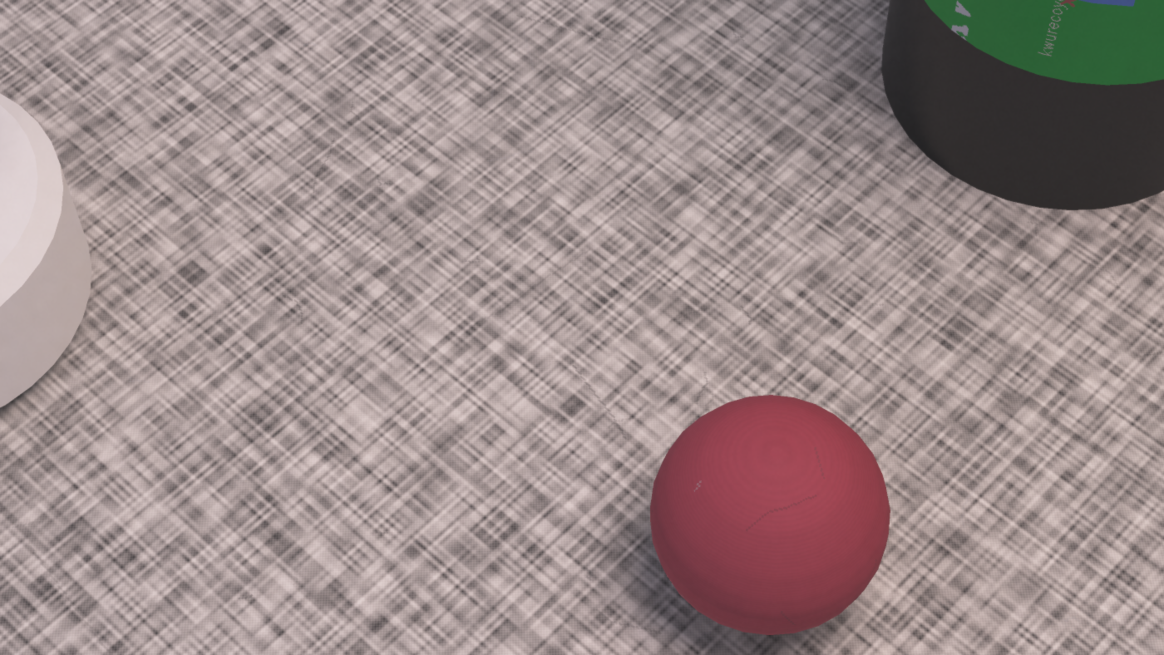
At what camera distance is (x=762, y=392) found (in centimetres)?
42.0

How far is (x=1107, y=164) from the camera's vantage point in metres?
0.432

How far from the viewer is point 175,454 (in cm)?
41.4

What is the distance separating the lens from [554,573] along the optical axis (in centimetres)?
39.8

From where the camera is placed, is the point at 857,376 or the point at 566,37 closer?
the point at 857,376

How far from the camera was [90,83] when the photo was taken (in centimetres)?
46.9

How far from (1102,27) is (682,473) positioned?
11.9cm

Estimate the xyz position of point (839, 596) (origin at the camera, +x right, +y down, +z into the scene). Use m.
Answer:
(0.045, 0.047, 0.367)

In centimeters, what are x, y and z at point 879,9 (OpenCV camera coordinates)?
(6.7, -7.2, 47.8)

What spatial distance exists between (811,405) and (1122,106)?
97mm

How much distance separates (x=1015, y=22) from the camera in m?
0.405

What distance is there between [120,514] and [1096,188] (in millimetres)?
208

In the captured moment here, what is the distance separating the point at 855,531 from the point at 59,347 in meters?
0.164

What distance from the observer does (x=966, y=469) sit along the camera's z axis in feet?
1.344

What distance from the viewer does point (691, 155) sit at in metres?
0.455

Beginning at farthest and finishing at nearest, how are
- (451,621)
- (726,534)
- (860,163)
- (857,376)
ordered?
(860,163) → (857,376) → (451,621) → (726,534)

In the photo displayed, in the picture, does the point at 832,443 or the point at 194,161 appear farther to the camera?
the point at 194,161
